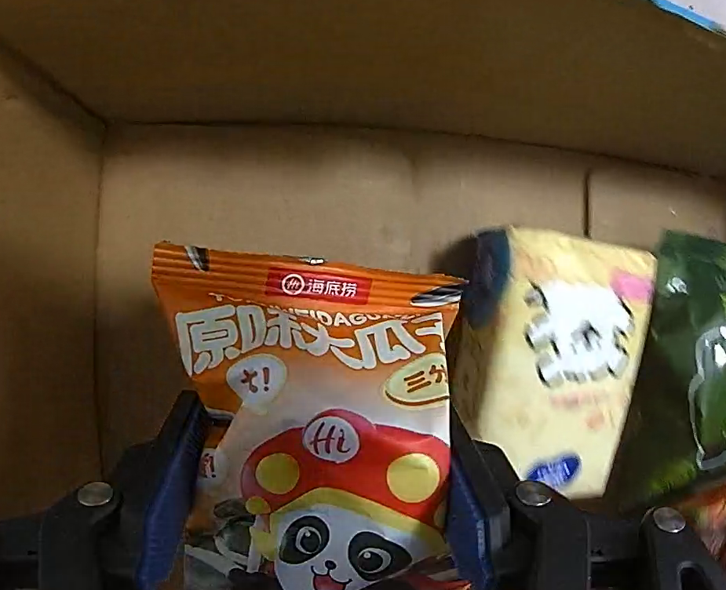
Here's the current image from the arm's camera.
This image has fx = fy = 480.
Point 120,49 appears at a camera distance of 9 cm.
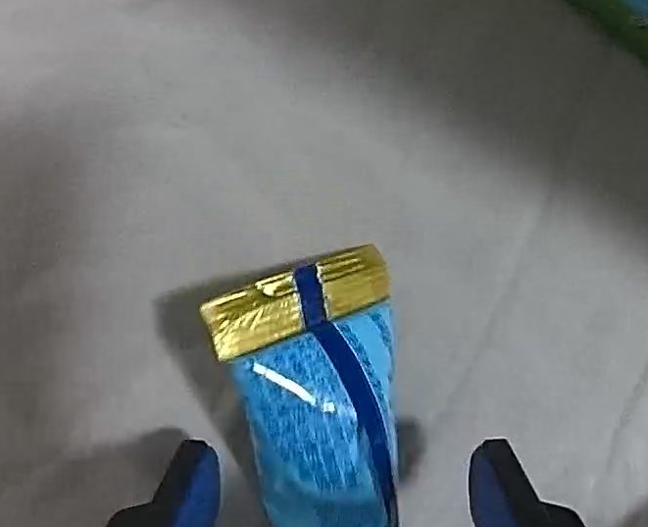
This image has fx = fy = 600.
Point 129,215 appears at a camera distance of 14 cm.
